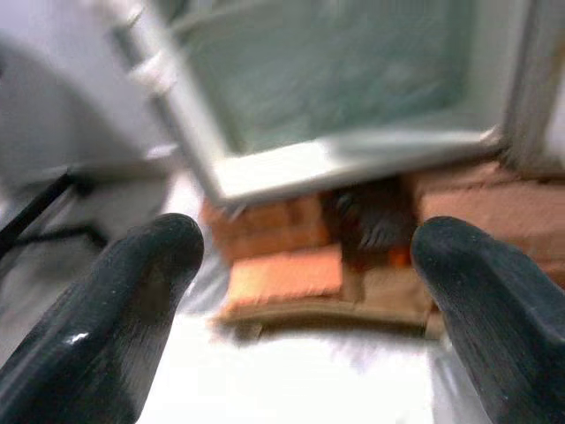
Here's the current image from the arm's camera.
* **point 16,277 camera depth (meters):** 0.93
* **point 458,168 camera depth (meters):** 0.52
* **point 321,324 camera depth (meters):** 0.64
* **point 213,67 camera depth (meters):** 0.50
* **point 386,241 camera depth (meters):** 0.70
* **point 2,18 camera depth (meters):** 0.81
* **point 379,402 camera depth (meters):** 0.53
